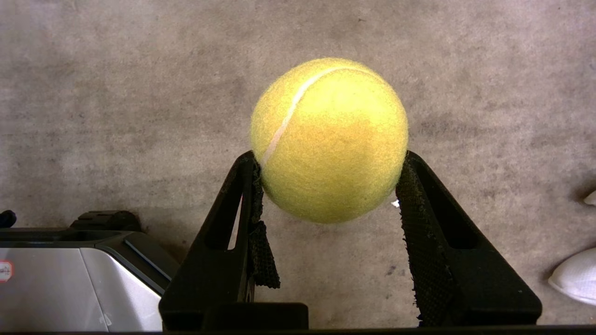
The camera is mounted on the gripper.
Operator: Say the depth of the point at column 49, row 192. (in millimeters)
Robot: 550 millimeters
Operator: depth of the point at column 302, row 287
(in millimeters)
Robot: 544 millimeters
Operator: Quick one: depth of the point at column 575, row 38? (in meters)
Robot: 0.541 meters
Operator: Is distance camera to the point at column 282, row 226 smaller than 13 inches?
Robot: no
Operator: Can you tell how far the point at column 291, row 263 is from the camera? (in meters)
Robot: 0.545 meters
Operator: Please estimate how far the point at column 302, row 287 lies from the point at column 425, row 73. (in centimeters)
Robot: 44.1 centimeters
